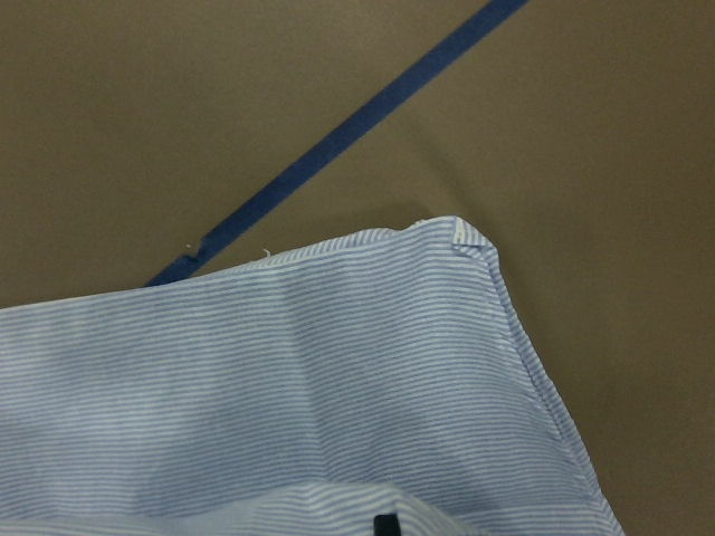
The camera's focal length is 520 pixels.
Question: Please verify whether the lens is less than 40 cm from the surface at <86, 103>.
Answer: Yes.

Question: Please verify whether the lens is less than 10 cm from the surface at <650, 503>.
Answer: No.

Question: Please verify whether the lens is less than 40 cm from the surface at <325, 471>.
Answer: Yes.

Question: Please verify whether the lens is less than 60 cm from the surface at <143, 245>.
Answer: Yes.

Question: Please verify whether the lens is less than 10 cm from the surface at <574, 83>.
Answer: No.

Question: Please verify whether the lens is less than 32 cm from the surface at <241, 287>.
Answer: Yes.

